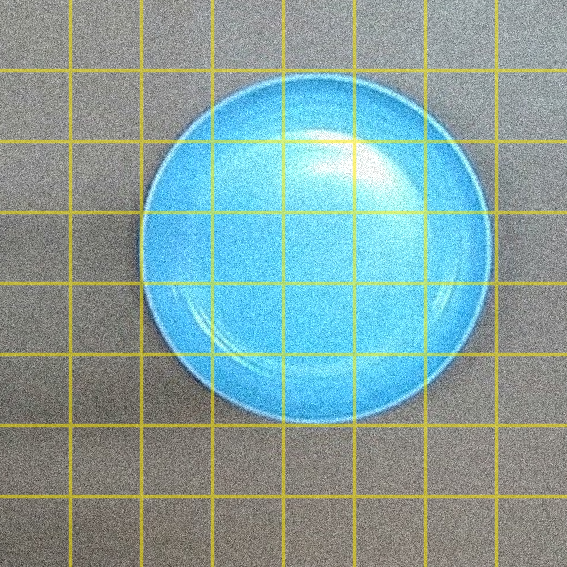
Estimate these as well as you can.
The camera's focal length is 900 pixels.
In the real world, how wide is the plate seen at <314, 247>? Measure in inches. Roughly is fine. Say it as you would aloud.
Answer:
Eight inches.
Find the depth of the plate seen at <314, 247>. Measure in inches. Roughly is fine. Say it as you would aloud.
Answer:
Twenty inches.
